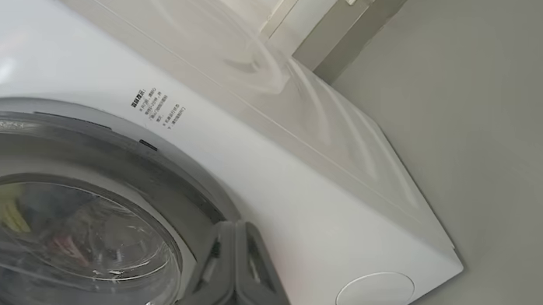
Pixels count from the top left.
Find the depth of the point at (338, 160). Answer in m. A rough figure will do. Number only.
0.46
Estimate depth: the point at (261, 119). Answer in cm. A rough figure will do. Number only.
39
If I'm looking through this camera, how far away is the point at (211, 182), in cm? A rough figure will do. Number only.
37
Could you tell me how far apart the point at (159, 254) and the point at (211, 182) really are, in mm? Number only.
157
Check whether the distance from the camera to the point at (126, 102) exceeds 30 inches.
No
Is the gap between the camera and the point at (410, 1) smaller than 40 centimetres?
No
